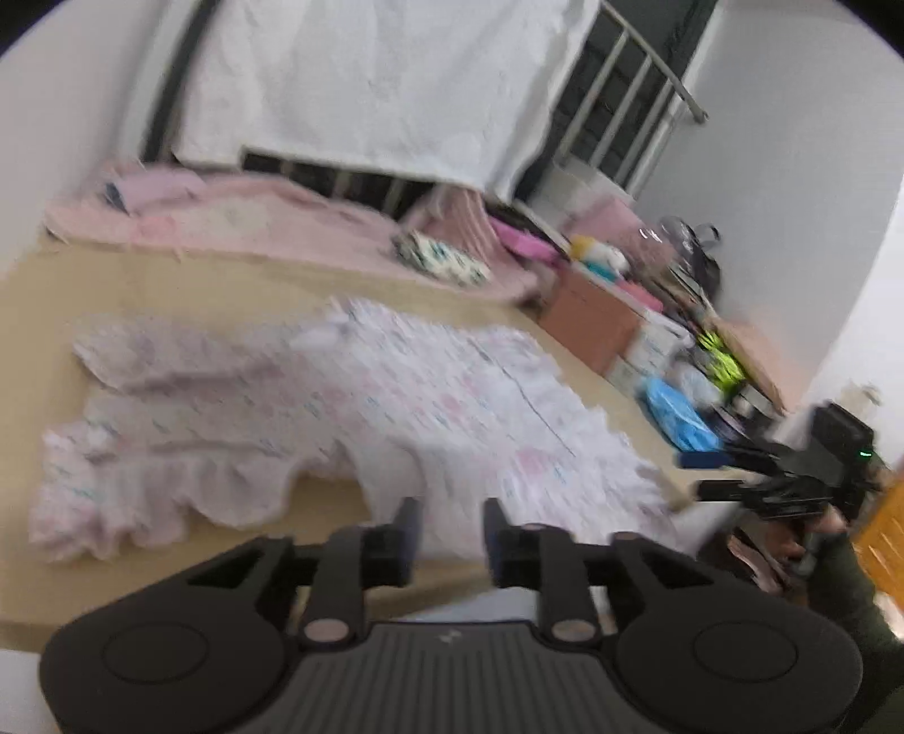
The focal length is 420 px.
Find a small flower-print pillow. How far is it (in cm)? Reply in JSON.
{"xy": [441, 260], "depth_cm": 66.6}
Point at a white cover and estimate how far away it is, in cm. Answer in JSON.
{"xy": [385, 85], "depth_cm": 61.5}
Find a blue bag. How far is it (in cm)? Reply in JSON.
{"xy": [673, 413], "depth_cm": 58.3}
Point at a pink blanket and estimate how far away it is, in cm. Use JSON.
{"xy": [272, 226], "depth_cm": 55.5}
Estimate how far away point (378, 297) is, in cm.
55.1
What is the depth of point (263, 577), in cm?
7.2
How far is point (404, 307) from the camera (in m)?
0.556
